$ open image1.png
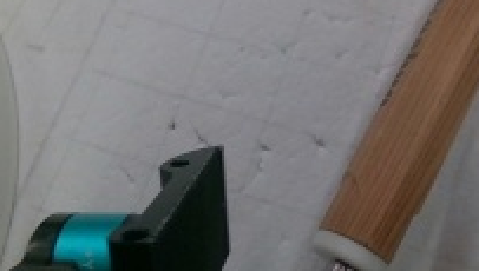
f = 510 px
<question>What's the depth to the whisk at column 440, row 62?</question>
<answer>10.9 centimetres.</answer>
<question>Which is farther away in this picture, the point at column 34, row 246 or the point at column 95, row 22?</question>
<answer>The point at column 95, row 22.</answer>
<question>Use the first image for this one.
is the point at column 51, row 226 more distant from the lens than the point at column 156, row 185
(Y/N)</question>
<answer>N.</answer>
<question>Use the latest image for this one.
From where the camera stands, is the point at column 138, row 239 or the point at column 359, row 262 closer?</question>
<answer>The point at column 138, row 239.</answer>
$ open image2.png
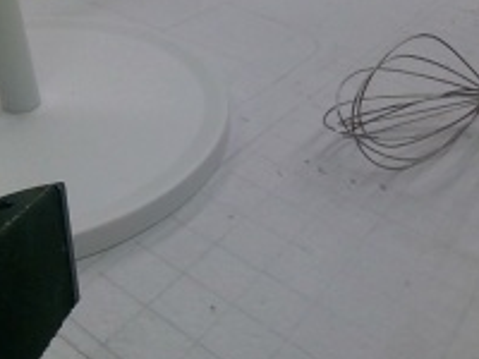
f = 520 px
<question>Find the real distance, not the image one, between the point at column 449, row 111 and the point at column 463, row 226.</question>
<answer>10.1 centimetres.</answer>
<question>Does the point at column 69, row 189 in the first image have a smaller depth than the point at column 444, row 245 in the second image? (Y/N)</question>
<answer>Y.</answer>
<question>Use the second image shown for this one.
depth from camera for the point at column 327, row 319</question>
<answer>18.4 centimetres.</answer>
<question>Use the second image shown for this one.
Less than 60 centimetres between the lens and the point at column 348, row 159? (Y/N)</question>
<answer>Y.</answer>
